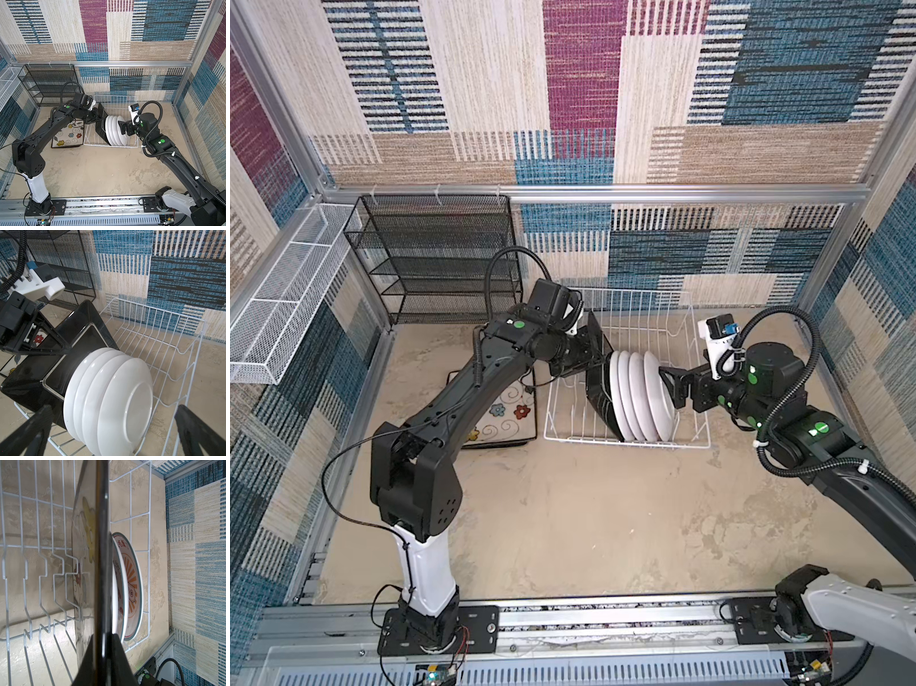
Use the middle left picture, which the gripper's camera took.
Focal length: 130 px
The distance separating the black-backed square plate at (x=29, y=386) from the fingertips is 18 cm.
